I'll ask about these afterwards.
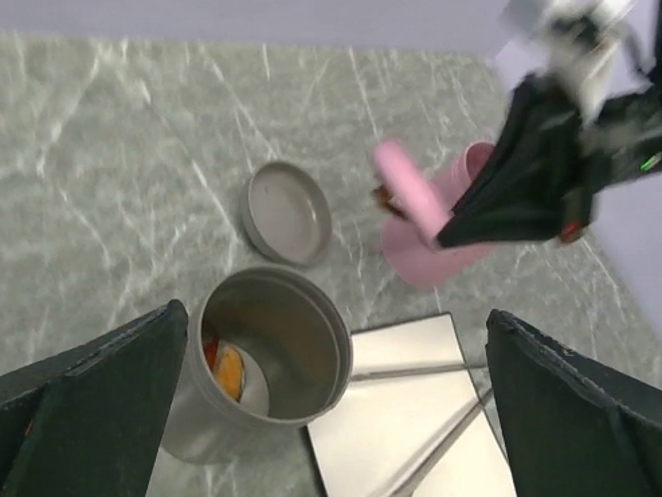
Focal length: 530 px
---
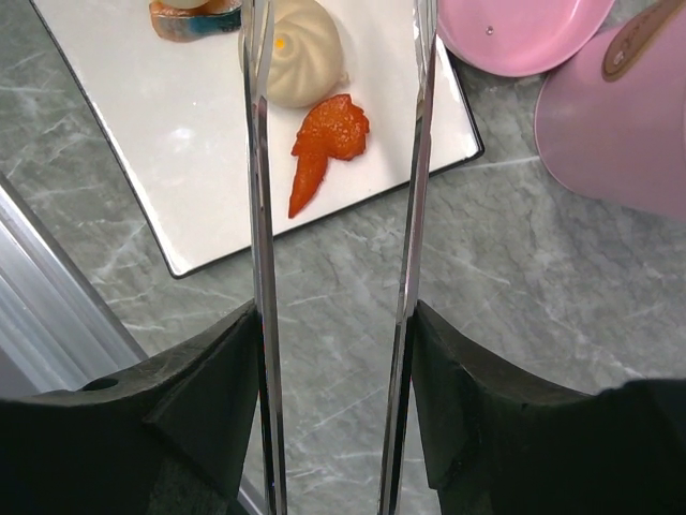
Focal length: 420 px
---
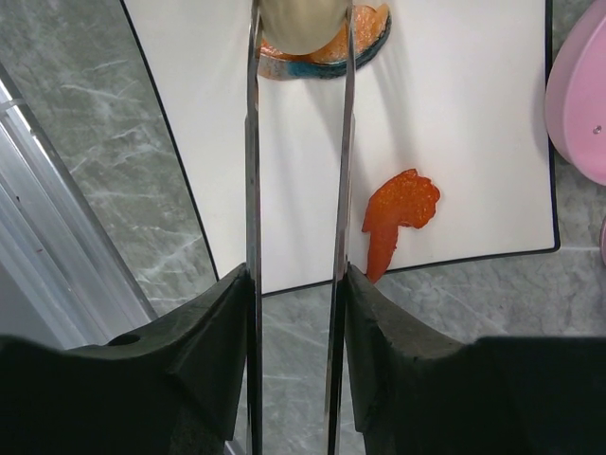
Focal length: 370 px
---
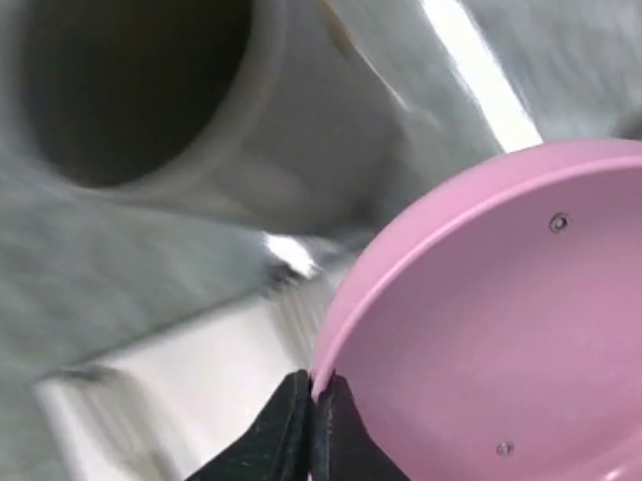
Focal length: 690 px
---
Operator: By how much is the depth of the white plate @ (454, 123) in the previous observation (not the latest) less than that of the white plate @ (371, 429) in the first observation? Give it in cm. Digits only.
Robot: 28.1
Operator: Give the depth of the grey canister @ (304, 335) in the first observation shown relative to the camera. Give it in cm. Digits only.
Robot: 39.3
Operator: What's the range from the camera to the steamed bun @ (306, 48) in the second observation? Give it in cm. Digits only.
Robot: 22.2
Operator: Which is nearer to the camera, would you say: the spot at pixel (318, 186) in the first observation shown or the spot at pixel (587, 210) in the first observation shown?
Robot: spot at pixel (587, 210) in the first observation shown
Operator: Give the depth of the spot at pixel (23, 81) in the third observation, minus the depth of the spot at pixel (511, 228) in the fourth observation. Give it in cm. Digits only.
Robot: 10.0
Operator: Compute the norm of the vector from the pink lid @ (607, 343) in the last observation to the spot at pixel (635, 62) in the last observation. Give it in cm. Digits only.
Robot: 20.6
